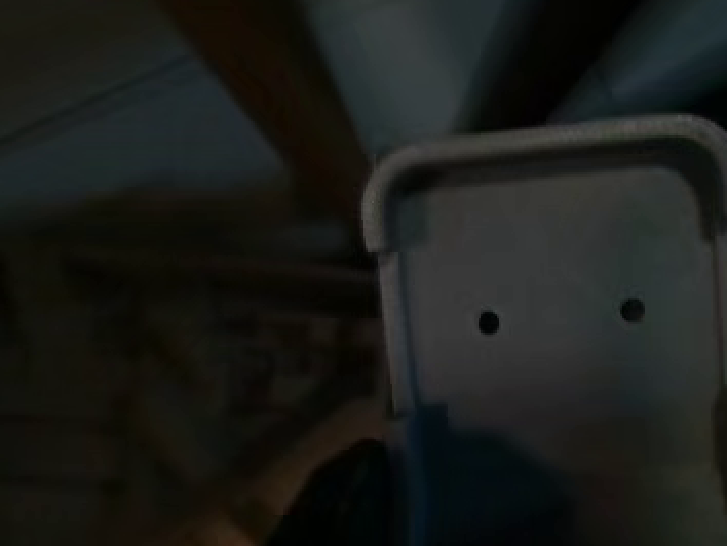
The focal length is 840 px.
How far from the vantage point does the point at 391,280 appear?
10.6 centimetres

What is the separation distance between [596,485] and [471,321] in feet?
0.08

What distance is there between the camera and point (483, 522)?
3.88 inches

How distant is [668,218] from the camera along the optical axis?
0.10m

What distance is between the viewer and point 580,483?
97 mm

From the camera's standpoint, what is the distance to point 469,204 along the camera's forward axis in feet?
0.35

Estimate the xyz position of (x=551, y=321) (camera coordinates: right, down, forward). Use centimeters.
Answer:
(2.3, 0.6, 10.2)

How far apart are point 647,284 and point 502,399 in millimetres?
23

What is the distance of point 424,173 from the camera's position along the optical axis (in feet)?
0.35

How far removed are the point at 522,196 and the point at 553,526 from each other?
4.1 cm

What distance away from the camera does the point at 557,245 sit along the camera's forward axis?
0.336 ft

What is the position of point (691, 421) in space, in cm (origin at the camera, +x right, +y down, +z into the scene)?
(3.9, 1.8, 9.4)

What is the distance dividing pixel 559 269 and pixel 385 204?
0.02m

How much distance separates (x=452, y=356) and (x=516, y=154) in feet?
0.09

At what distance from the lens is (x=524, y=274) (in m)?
0.10

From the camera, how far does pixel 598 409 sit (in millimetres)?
98

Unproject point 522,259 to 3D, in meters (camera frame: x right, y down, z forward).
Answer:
(0.020, -0.002, 0.103)
